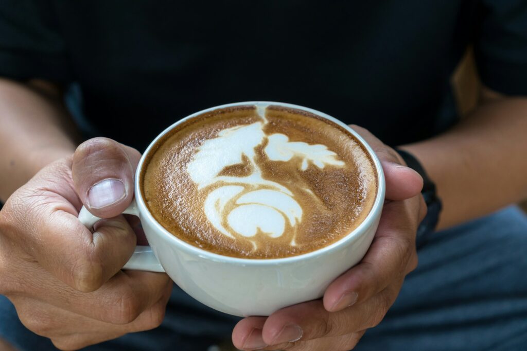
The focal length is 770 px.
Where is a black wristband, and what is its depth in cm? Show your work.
Location: (428, 198)
Endpoints: (409, 152), (425, 241)
Apparent span = √((425 - 409)² + (241 - 152)²) = 90 px
Real span ≈ 5.3 cm
Distance from the camera = focal length × real span / apparent span = 770 × 5.3 / 90 = 45.3 cm
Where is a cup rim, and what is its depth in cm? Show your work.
Location: (263, 261)
Endpoints: (136, 200), (383, 192)
Apparent span = √((383 - 136)² + (200 - 192)²) = 247 px
Real span ≈ 10.6 cm
Distance from the camera = focal length × real span / apparent span = 770 × 10.6 / 247 = 33.0 cm
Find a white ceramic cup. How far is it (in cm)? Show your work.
Location: (247, 274)
Endpoints: (89, 227), (367, 248)
Apparent span = √((367 - 89)² + (248 - 227)²) = 279 px
Real span ≈ 12.0 cm
Distance from the camera = focal length × real span / apparent span = 770 × 12.0 / 279 = 33.1 cm
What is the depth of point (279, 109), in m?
0.402
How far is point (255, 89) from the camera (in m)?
0.529
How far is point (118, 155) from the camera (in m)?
0.364
